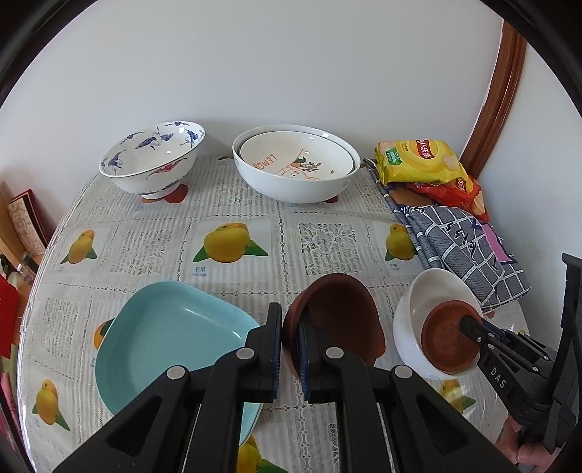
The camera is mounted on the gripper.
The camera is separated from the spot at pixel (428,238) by 0.272 m.
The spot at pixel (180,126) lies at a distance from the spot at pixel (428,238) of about 0.448 m.
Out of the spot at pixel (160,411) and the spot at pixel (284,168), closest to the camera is the spot at pixel (160,411).
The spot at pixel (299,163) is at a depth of 0.383 m.
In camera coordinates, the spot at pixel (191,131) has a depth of 0.320 m.
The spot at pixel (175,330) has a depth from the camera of 0.185 m.
